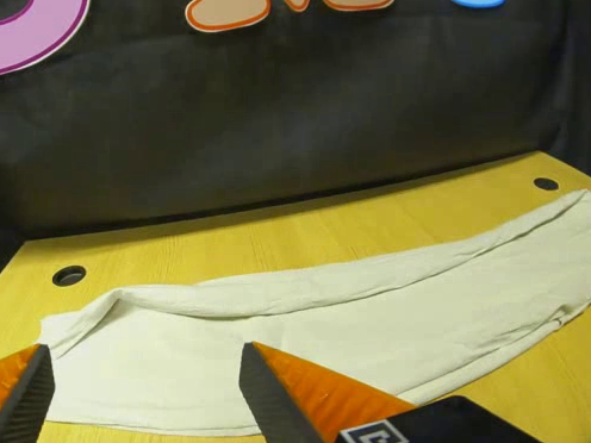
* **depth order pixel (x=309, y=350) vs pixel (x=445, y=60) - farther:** pixel (x=445, y=60)
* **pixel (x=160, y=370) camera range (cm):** 32.4
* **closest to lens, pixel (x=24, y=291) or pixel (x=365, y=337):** pixel (x=365, y=337)
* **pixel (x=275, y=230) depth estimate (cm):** 57.3
